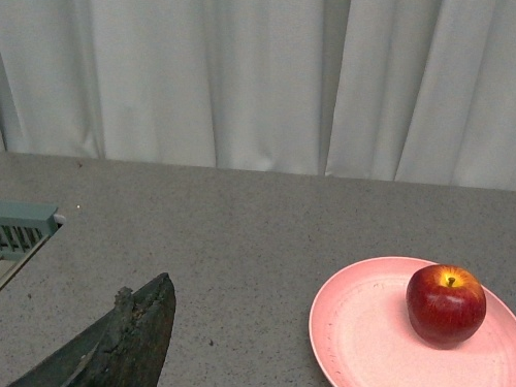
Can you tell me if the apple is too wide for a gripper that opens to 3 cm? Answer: Yep.
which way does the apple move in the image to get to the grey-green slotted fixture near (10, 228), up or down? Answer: Up.
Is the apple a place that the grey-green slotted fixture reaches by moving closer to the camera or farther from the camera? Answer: Closer.
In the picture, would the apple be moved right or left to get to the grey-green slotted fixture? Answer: Left.
